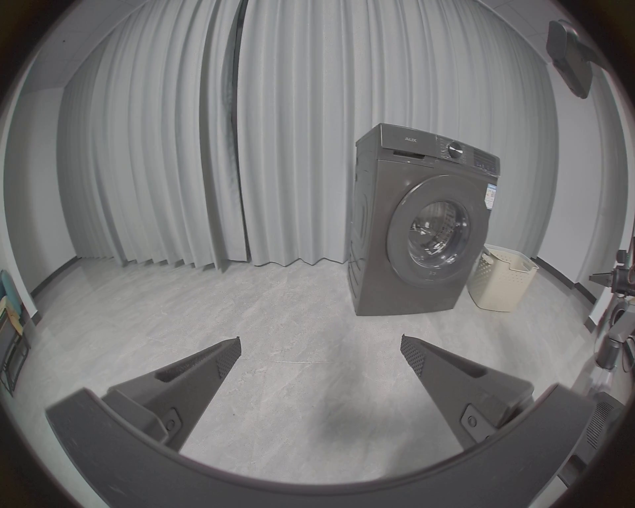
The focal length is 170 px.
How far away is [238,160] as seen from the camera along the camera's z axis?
939mm

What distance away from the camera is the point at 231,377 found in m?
0.53

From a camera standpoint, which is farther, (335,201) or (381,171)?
(335,201)

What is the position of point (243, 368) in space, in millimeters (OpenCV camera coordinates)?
(-291, 459, 573)

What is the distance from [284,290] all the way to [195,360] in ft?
3.26

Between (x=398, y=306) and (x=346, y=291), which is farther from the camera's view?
(x=346, y=291)

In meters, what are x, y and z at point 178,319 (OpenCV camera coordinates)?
(-0.771, 0.366, 0.759)

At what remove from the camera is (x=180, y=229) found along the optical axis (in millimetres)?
1000

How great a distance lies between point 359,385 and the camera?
1.723 feet

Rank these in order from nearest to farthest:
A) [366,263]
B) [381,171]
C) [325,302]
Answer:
[381,171]
[366,263]
[325,302]

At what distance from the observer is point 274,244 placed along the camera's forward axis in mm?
1217

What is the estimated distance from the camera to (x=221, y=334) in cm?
71.5

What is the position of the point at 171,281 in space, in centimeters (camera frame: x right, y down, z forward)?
(-110.7, 21.4, 106.0)

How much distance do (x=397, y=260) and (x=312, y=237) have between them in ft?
2.17

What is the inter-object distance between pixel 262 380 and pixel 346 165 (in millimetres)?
1173

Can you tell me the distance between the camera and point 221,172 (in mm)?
935

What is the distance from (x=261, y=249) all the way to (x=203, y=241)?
0.42m

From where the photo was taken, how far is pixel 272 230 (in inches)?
46.08

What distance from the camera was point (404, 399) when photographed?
455 millimetres

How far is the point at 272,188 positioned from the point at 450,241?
104.1 cm

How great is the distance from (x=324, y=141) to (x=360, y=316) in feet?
3.41

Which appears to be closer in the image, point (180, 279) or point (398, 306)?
point (398, 306)

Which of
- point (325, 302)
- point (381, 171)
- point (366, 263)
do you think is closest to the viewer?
point (381, 171)
